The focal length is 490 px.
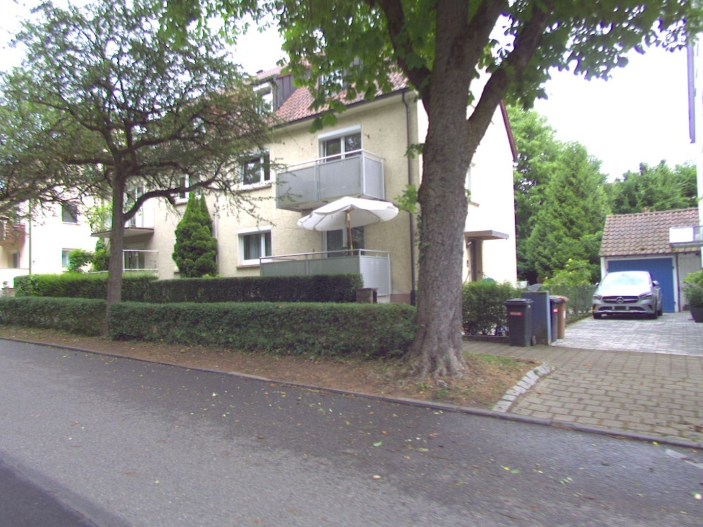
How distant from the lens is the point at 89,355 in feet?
34.0

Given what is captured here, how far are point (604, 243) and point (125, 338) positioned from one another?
21.7 meters

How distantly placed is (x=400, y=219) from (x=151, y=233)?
12.8 meters

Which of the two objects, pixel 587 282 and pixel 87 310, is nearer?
pixel 87 310

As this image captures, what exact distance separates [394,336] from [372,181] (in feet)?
27.3

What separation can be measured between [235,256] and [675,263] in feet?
56.6

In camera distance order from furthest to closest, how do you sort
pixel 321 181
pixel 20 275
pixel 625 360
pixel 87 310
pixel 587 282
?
pixel 20 275, pixel 587 282, pixel 321 181, pixel 87 310, pixel 625 360

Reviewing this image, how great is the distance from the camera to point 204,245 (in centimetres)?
1894

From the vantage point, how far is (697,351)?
897 cm

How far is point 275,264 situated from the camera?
15.4m

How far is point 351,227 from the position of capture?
15622mm

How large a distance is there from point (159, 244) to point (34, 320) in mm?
8086

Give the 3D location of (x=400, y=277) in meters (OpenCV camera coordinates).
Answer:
(1.49, 0.43, 15.12)

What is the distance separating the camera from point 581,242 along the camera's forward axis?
24.3 m

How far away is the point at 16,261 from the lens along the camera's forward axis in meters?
31.1

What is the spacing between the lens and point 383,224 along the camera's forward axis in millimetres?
15496

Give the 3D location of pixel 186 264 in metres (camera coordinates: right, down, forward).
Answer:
(-6.47, 0.06, 18.96)

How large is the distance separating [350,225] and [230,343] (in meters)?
5.78

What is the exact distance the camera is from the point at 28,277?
2441 centimetres

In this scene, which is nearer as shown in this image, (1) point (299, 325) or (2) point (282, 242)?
(1) point (299, 325)

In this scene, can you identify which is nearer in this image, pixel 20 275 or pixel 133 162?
pixel 133 162

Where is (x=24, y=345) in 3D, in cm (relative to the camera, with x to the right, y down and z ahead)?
(-840, 204, 1224)

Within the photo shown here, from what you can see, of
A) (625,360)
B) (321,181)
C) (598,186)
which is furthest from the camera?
(598,186)
